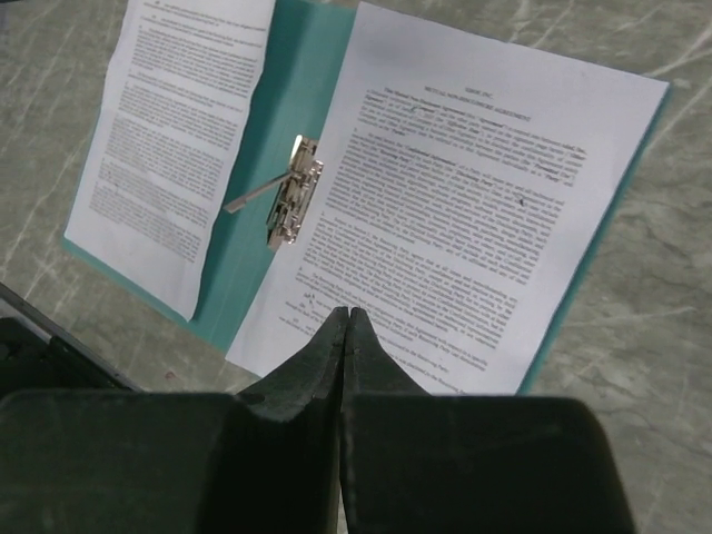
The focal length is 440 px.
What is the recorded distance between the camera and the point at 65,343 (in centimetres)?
47.3

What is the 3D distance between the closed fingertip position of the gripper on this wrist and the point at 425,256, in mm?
170

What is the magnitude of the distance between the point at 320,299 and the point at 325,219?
0.06 meters

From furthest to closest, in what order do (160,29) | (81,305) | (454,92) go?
1. (81,305)
2. (160,29)
3. (454,92)

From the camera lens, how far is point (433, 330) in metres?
0.31

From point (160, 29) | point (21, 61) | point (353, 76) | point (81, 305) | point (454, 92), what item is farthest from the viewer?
point (21, 61)

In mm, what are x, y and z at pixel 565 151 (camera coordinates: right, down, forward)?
(128, -72, 277)

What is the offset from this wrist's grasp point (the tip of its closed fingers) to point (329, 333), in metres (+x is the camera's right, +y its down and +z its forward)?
(-0.004, 0.000, -0.032)

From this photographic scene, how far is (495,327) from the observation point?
29.2 cm

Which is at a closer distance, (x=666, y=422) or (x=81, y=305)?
(x=666, y=422)

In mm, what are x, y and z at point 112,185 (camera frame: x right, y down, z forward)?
(-258, -82, 445)

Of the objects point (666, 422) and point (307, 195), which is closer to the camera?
point (666, 422)

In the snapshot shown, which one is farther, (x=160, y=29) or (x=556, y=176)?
(x=160, y=29)

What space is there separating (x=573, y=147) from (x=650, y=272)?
0.09 metres

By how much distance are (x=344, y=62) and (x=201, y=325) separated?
0.26 metres

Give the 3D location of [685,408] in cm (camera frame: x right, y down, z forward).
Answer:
(18.9, 8.5, 25.4)

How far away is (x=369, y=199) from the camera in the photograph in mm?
329

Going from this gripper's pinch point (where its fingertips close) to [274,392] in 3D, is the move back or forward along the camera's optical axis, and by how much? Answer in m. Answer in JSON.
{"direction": "back", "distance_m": 0.071}

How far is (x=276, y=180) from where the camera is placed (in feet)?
1.12

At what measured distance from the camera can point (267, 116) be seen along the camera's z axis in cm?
37.1

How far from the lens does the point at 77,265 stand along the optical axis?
46.7 cm

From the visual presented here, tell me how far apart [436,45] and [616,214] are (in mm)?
167

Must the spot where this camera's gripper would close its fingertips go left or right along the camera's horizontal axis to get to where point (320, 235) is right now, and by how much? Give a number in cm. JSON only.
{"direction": "left", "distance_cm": 2.9}

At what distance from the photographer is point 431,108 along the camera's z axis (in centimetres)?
31.1

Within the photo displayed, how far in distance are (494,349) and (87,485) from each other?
286 millimetres

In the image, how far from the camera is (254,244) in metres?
0.38

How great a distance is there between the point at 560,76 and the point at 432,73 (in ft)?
0.28
